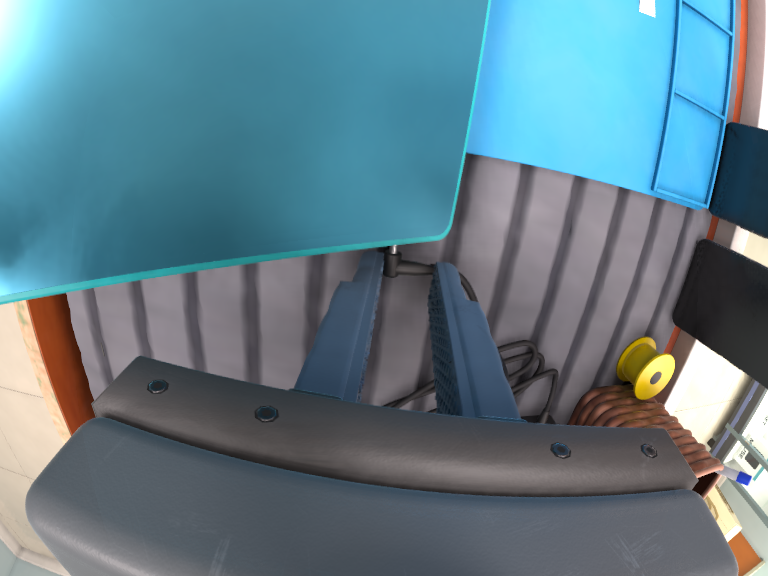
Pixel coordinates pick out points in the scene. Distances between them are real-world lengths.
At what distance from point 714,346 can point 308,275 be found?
290 millimetres

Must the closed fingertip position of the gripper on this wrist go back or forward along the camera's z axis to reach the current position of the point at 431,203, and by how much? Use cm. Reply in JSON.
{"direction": "back", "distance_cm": 4.4}

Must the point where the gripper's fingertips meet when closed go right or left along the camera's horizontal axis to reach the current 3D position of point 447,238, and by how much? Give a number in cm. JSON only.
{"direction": "right", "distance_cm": 2.4}

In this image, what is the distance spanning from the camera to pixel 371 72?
11.9 cm

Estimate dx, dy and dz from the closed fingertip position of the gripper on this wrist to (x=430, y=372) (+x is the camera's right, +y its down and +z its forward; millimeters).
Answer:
(18, 60, 46)

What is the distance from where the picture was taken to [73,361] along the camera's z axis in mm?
297

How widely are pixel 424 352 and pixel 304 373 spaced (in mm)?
155

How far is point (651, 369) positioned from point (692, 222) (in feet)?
0.374

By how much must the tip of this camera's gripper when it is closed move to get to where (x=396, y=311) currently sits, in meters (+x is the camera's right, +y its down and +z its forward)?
(-0.004, 0.019, 0.023)

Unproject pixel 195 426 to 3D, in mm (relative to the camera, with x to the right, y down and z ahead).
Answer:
(-34, 25, 64)

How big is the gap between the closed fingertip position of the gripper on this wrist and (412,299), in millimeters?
24

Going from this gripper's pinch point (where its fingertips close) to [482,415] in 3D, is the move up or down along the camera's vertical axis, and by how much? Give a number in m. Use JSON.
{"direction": "down", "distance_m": 0.037}

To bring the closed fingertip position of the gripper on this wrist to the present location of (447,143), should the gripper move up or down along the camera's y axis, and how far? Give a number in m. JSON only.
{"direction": "up", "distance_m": 0.055}

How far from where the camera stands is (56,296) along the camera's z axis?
0.881 feet

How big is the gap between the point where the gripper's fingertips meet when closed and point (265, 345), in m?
0.094

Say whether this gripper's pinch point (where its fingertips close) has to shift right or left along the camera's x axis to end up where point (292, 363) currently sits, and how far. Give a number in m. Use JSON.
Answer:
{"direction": "left", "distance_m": 0.068}

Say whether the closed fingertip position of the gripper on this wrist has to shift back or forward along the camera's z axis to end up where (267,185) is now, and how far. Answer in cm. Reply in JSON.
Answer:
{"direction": "back", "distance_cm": 9.5}

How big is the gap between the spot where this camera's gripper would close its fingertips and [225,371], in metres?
0.128

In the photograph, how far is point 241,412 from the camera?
70mm

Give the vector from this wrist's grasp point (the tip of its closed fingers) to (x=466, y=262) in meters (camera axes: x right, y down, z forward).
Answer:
(0.035, -0.009, 0.015)
